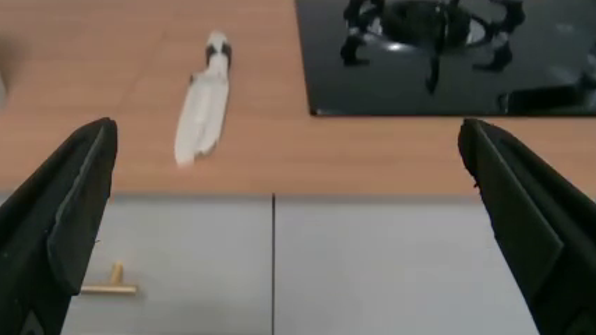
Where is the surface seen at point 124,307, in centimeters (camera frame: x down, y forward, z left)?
(15.9, 51.2, 19.7)

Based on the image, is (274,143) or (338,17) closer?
(274,143)

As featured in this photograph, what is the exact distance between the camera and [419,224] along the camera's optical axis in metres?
0.443

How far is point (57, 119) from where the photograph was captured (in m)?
0.411

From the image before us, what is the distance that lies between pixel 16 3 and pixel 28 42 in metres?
0.188

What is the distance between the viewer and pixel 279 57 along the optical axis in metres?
0.526

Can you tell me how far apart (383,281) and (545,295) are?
0.412 m

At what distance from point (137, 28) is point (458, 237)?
47.0cm

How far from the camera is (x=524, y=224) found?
10.3 centimetres

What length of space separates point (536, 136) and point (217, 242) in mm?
311

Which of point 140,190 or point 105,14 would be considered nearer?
point 140,190

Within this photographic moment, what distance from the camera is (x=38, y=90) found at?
0.456 meters

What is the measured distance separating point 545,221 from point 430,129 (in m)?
0.338

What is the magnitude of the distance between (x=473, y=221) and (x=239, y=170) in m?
0.227

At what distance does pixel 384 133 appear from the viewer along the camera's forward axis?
41.6 centimetres

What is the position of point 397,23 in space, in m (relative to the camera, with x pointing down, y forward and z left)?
(-0.188, 0.596, -0.127)

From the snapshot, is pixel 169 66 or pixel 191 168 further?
pixel 169 66

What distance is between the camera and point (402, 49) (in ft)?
1.818

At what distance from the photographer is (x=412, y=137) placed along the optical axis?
1.350 feet

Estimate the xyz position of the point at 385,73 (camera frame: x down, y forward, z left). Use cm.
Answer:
(-10.3, 50.2, -9.5)

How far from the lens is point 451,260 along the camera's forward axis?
0.479 metres
